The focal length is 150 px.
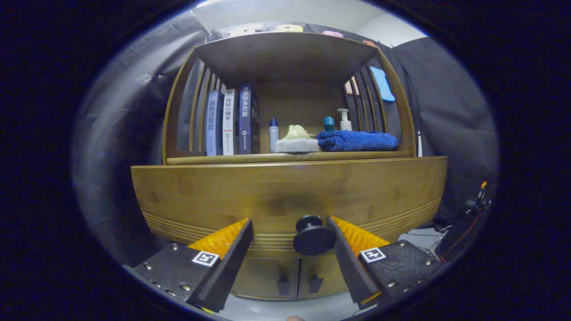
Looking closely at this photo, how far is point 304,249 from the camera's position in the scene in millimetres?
118

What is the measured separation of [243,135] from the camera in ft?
1.346

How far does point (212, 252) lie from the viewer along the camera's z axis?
0.078 metres

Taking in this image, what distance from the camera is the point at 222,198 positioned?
0.495ft

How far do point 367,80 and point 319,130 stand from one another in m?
0.304

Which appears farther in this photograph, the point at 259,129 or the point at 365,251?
the point at 259,129

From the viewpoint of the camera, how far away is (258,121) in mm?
509

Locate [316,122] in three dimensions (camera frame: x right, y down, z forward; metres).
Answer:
(0.116, -0.204, 0.558)

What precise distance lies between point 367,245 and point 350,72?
0.617 metres

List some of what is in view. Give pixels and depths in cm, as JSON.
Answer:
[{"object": "blue towel", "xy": [357, 140], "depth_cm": 28.3}, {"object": "grey sponge", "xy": [296, 146], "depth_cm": 23.1}, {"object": "round drawer knob", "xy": [313, 235], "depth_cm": 11.7}]

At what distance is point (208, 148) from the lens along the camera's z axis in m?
0.403

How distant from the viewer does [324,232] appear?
11.7 cm

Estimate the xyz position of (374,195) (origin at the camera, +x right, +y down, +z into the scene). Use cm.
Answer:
(10.7, 4.2, 15.7)

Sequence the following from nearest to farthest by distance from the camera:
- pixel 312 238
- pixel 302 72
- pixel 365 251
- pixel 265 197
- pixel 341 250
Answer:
1. pixel 365 251
2. pixel 341 250
3. pixel 312 238
4. pixel 265 197
5. pixel 302 72

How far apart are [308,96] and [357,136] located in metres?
0.381

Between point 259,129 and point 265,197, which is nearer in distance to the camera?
point 265,197

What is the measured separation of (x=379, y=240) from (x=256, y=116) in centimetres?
52.0

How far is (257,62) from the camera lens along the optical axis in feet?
1.211
